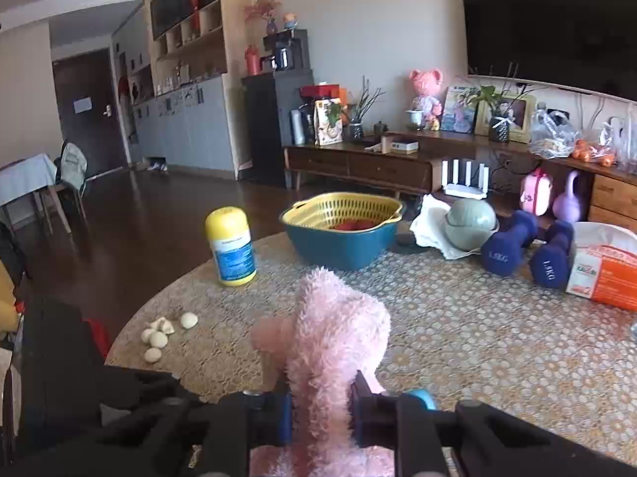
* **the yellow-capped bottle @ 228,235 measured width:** 5.9 centimetres.
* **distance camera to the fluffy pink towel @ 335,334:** 11.9 centimetres.
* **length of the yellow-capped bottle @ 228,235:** 11.9 centimetres.
